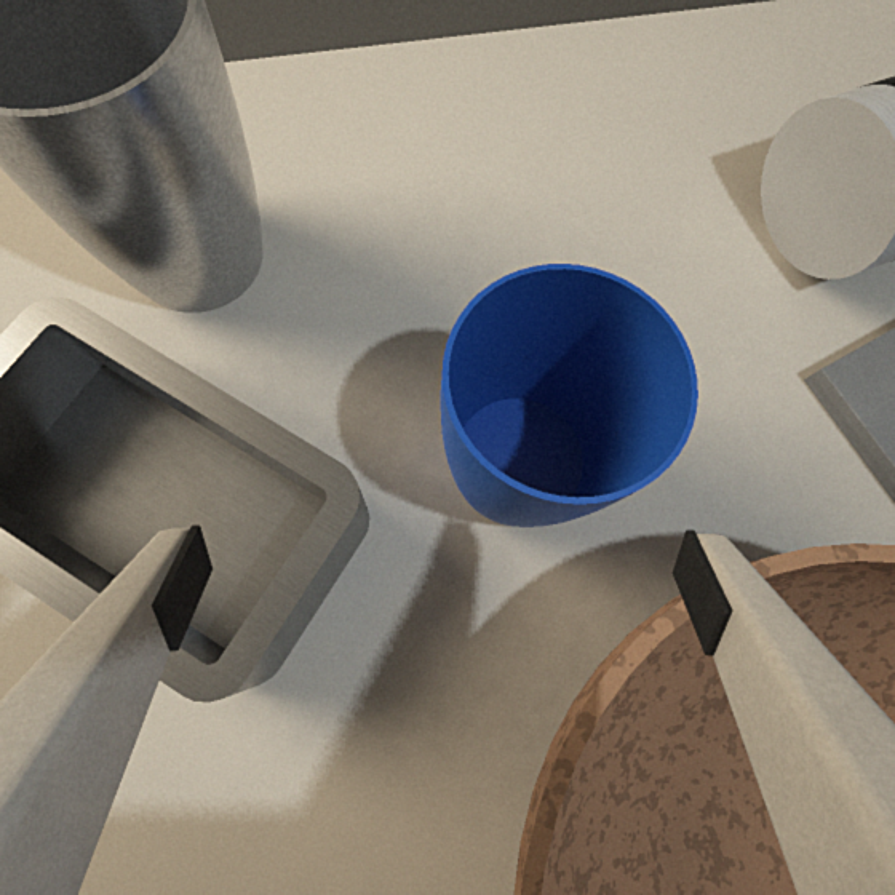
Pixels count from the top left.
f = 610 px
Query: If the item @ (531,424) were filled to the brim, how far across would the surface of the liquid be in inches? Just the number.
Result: 2.0
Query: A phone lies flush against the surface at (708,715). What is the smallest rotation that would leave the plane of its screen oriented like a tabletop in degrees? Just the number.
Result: 28
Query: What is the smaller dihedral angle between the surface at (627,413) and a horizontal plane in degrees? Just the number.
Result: 85
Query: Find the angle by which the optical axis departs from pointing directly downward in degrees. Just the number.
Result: 16
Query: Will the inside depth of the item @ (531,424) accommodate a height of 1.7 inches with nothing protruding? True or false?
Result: true
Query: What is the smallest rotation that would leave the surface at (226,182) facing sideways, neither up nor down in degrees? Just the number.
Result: 3
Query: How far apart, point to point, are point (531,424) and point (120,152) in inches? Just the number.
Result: 5.0
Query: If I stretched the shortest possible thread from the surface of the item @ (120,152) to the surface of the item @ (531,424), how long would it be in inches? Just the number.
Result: 2.9
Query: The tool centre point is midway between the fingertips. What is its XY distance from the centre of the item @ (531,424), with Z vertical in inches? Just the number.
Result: 1.8
